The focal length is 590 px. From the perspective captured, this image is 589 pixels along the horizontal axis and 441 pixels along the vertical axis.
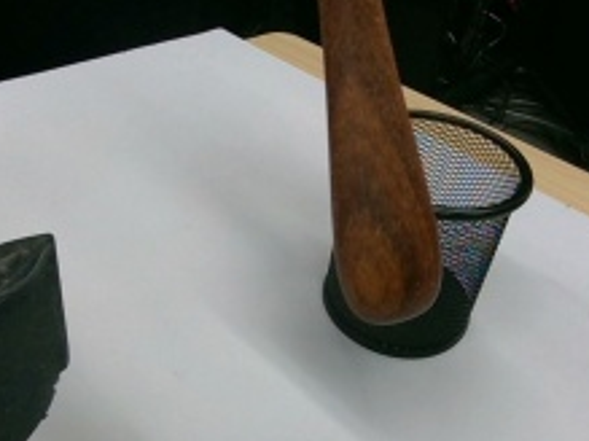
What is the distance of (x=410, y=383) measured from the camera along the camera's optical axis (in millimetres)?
289

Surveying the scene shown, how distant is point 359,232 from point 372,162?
1.9cm

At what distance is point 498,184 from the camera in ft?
0.934

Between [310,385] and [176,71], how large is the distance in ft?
1.169

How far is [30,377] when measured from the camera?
7.2cm

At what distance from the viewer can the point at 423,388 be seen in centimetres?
28.8

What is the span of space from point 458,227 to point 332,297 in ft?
0.314

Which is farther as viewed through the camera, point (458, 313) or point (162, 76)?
point (162, 76)

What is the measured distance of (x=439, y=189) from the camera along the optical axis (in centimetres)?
32.0

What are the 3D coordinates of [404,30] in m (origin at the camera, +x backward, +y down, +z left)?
(-1.656, -0.539, -0.314)

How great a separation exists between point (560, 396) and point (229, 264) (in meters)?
0.189

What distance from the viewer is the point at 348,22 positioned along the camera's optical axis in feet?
0.494

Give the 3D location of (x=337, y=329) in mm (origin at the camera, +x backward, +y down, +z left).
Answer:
(-313, 58, -23)

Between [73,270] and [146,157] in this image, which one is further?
[146,157]

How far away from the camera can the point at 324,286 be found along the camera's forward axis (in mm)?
332

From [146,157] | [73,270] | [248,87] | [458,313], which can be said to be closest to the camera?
[458,313]

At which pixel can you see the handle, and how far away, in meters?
(372, 138), 0.152 meters

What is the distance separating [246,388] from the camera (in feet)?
0.915
